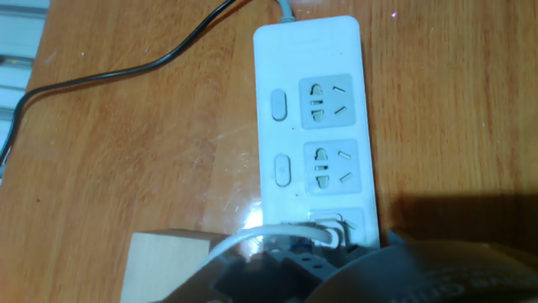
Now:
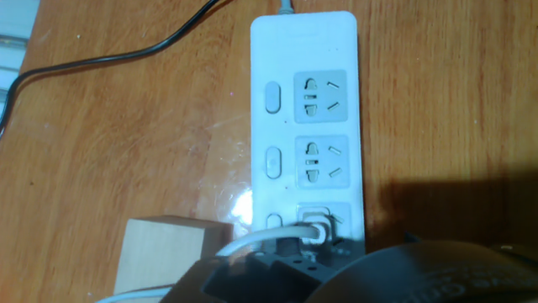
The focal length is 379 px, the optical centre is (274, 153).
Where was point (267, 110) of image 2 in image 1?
[274, 118]
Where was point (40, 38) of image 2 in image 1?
[46, 57]
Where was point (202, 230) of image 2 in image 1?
[207, 242]
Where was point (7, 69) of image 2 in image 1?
[13, 88]
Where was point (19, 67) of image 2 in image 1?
[25, 86]
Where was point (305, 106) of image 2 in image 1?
[312, 112]
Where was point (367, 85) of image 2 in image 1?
[371, 91]
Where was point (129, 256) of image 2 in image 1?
[135, 270]
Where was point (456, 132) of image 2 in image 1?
[464, 136]
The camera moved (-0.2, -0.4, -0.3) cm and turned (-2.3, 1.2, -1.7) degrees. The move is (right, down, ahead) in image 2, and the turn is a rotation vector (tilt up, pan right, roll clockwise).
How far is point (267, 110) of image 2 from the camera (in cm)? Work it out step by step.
Match in image 1: (274, 118)
Lens distortion: small
Without the rotation = (274, 118) rotated by (2.3, -1.2, 1.7) degrees = (267, 102)
Shift in y = 102 − 110 = -8 px, too small to triangulate
Depth by eye ≈ 24.3 cm
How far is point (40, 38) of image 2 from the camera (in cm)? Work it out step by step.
Match in image 1: (46, 57)
Lens distortion: small
Without the rotation = (46, 57) rotated by (2.3, -1.2, 1.7) degrees = (36, 32)
Shift in y = 32 − 38 = -6 px, too small to triangulate
Depth by eye ≈ 30.8 cm
